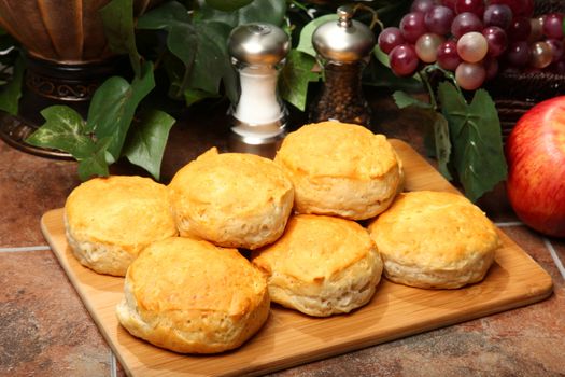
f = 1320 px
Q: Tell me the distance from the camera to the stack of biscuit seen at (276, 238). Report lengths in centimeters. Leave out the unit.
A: 75.4
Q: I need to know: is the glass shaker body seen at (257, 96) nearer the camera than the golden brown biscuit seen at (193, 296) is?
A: no
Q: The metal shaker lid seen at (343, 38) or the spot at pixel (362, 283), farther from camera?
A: metal shaker lid seen at (343, 38)
